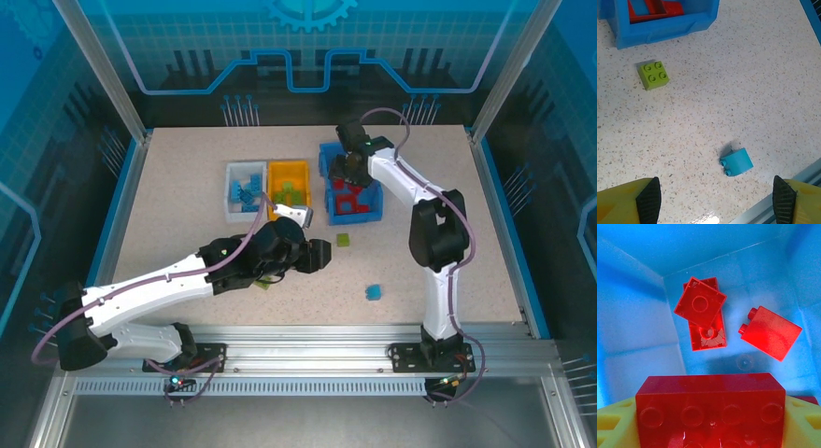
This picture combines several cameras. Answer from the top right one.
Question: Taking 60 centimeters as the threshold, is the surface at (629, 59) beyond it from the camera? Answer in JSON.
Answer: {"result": false}

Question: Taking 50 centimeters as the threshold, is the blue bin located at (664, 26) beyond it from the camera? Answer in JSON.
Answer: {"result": false}

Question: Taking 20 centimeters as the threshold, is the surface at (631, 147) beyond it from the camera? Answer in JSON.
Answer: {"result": true}

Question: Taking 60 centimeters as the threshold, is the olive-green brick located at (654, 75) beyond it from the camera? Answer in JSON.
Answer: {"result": false}

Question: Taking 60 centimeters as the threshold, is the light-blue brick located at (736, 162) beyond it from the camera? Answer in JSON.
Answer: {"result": false}

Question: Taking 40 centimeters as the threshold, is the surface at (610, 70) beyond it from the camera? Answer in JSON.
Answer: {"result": false}

